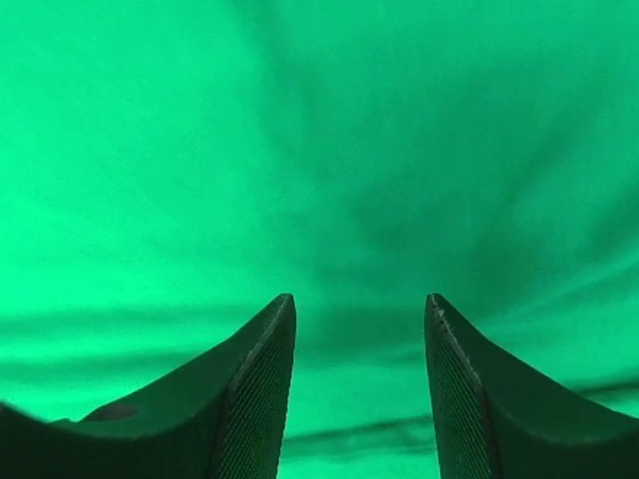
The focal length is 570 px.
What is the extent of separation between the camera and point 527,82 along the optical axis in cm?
12.6

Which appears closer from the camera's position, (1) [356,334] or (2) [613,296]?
(2) [613,296]

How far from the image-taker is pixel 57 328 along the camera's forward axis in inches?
8.07

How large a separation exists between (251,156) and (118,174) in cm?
4.0

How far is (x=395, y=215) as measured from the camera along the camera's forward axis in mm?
154

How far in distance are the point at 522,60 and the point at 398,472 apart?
16.3 cm

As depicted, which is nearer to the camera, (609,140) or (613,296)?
(609,140)

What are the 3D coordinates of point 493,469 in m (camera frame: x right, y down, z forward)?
(0.021, 0.028, 0.068)

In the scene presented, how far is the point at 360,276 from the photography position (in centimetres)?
16.8

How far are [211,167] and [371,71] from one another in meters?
0.052

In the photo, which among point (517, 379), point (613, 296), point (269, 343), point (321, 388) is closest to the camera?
point (517, 379)

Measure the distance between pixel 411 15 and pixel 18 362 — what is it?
0.189 m

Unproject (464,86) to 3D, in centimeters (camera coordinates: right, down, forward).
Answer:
(3.4, -3.6, 13.0)

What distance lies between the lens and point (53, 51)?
0.147 m

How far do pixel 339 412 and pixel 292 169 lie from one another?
0.320ft

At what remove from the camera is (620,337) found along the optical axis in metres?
0.161

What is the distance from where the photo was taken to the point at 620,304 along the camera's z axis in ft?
0.508

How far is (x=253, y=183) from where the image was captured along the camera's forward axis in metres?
0.157

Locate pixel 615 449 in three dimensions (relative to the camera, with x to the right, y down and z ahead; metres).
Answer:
(0.022, 0.016, 0.041)

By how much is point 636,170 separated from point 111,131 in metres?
0.136

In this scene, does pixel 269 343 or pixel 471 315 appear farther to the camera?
pixel 471 315

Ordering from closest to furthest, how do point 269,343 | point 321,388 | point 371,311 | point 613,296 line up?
point 269,343
point 613,296
point 371,311
point 321,388

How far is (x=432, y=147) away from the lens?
141 millimetres
